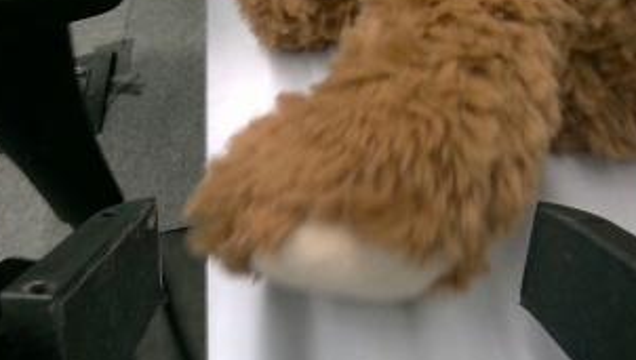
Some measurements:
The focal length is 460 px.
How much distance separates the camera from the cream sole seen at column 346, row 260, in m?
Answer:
Somewhere near 0.105m.
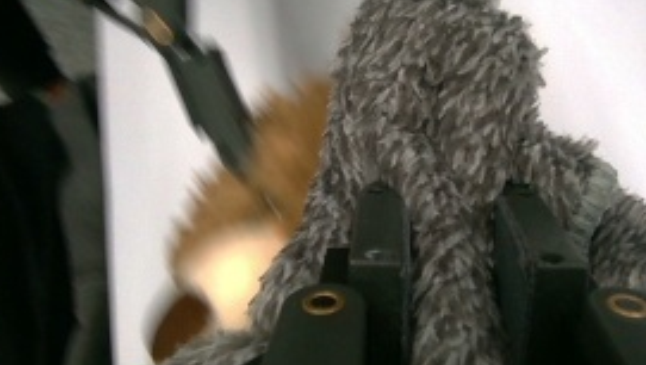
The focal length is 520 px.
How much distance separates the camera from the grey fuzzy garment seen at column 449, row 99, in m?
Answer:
Somewhere near 0.100m.
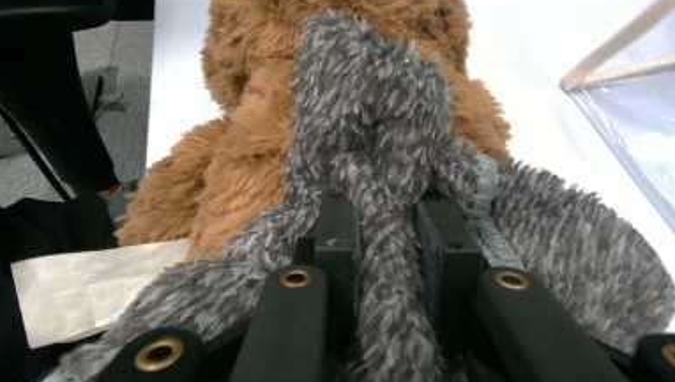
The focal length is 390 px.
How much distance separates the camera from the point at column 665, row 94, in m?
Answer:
Somewhere near 0.267m.
